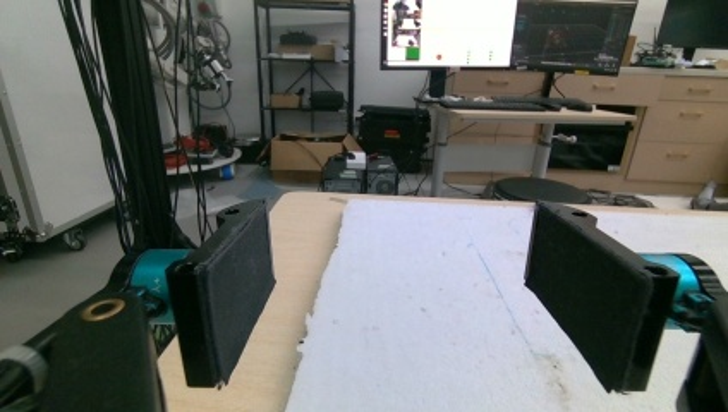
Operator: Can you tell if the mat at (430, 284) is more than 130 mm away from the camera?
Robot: yes
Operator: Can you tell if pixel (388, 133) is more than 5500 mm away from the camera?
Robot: no
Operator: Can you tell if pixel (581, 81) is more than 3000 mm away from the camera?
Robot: no
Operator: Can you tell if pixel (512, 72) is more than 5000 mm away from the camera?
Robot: no
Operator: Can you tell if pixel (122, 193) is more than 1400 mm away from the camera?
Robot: no
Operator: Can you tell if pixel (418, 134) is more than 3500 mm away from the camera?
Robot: no
